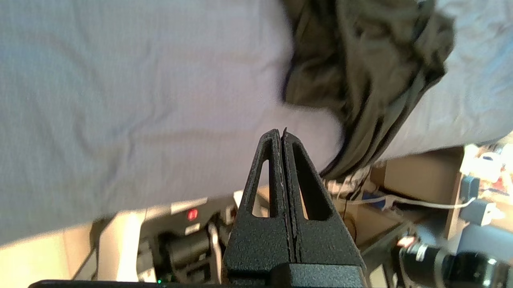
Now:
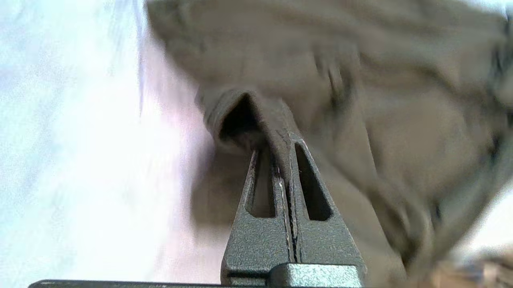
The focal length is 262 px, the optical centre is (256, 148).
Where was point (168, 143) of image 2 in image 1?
[276, 45]
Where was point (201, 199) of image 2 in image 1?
[286, 83]
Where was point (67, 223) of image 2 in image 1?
[229, 82]
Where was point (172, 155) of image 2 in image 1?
[277, 53]
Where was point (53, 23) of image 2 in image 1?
out of view
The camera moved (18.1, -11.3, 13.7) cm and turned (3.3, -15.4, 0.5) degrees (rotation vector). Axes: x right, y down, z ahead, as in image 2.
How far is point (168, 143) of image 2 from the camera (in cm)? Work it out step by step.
In image 1: (276, 45)
Lens distortion: small
Without the rotation = (276, 45) rotated by (-3.3, 15.4, -0.5) degrees = (348, 56)
Parallax in x = 348 - 168 = 180 px
Pixels from centre = 348 - 256 = 92 px
Depth = (focal length · move right - pixels from centre · move ahead) / parallax = (262 · 18.1 - 92 · 13.7) / 180 = (4742.2 - 1260.4) / 180 = 3481.8 / 180 = 19.3 cm
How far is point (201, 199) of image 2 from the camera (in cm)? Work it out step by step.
In image 1: (286, 83)
Lens distortion: small
Without the rotation = (286, 83) rotated by (-3.3, 15.4, -0.5) degrees = (360, 94)
Parallax in x = 360 - 201 = 159 px
Pixels from centre = 360 - 256 = 104 px
Depth = (focal length · move right - pixels from centre · move ahead) / parallax = (262 · 18.1 - 104 · 13.7) / 159 = (4742.2 - 1424.8) / 159 = 3317.4 / 159 = 20.9 cm
